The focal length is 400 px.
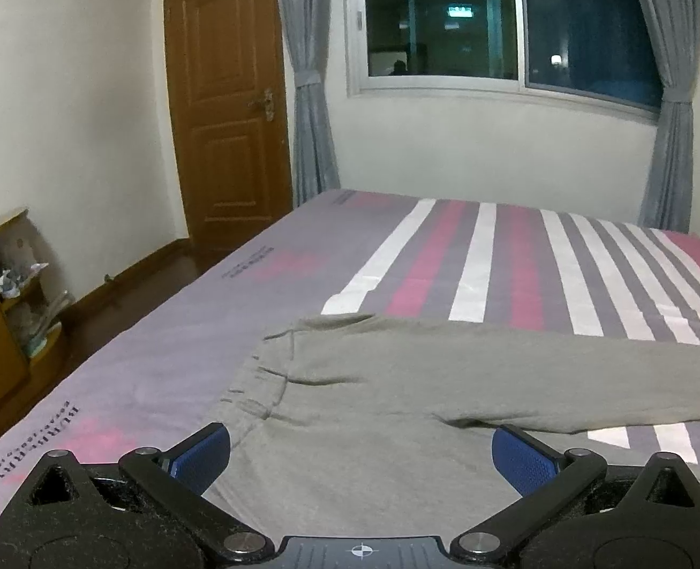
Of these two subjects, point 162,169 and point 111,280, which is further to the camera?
point 162,169

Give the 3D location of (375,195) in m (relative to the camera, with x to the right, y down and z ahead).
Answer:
(0.085, -0.309, 1.359)

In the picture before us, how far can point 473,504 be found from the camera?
0.304 meters

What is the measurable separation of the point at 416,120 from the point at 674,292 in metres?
1.520

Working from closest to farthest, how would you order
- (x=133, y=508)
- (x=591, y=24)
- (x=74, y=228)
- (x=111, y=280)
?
1. (x=133, y=508)
2. (x=591, y=24)
3. (x=74, y=228)
4. (x=111, y=280)

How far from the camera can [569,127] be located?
1.616 m

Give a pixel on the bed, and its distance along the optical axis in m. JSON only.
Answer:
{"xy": [497, 261], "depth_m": 0.806}

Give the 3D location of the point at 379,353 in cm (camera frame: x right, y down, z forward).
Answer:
(4.0, 9.4, 53.1)

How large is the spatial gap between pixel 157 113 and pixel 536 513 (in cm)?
276.6

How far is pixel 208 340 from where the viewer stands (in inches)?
22.83

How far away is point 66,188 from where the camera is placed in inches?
65.54

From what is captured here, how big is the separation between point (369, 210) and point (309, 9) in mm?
1242

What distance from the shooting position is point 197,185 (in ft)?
7.924

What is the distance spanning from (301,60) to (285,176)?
68.1cm

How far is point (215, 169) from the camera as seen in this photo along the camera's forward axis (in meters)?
2.326

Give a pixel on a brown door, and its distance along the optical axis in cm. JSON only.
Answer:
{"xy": [229, 116], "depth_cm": 213.7}

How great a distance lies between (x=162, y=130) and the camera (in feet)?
7.448

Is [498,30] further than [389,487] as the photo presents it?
Yes

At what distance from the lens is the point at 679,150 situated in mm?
1319
